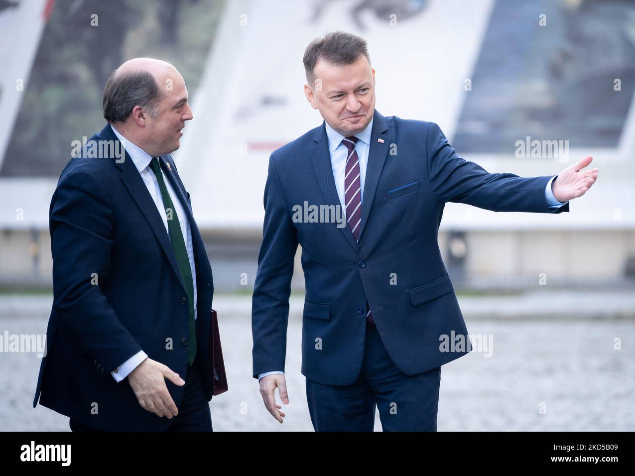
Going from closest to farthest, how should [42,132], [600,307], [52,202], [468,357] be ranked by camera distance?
[52,202]
[468,357]
[600,307]
[42,132]

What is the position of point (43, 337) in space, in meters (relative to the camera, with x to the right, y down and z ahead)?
(-3.68, 1.34, 21.88)

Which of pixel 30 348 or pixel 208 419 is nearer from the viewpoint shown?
pixel 208 419

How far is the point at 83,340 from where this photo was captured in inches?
227

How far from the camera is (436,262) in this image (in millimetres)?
6445

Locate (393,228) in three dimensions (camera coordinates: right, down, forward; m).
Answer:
(0.30, -0.04, 6.32)

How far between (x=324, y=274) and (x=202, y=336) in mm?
576

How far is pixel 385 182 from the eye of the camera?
20.9 ft

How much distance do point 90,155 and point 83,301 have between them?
2.28 feet

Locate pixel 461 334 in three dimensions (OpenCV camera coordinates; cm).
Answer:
(57, 38, 641)

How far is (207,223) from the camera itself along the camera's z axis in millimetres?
33377

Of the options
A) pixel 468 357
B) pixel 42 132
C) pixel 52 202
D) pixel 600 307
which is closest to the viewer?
pixel 52 202

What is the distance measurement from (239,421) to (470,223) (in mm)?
18196

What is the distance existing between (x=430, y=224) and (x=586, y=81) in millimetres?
25991

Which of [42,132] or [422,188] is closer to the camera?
[422,188]

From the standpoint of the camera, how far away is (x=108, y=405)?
6071 millimetres

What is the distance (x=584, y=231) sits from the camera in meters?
31.5

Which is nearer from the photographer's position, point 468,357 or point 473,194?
point 473,194

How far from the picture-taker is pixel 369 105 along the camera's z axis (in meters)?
6.36

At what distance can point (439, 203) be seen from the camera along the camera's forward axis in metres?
6.41

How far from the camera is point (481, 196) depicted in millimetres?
6202

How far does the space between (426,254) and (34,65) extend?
2824 cm

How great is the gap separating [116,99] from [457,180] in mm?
1350
